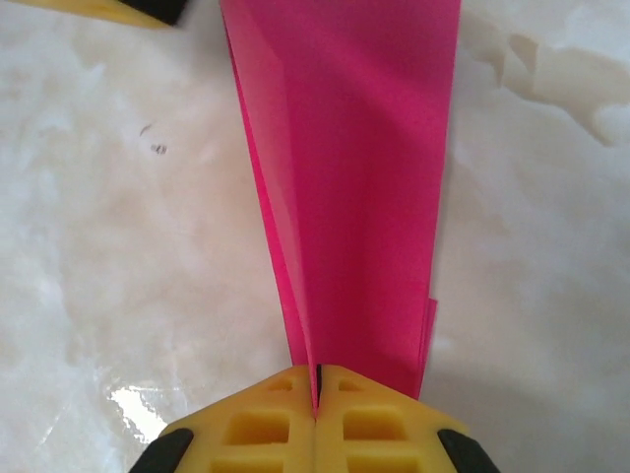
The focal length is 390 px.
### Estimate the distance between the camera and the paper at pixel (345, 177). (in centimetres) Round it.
11

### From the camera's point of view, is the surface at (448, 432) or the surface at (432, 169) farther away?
surface at (432, 169)

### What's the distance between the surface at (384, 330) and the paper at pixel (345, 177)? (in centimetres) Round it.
4

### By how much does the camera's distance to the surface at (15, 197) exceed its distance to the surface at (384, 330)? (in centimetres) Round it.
3

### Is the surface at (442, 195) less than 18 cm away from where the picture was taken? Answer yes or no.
yes

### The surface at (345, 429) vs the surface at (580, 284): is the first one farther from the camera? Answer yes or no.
no

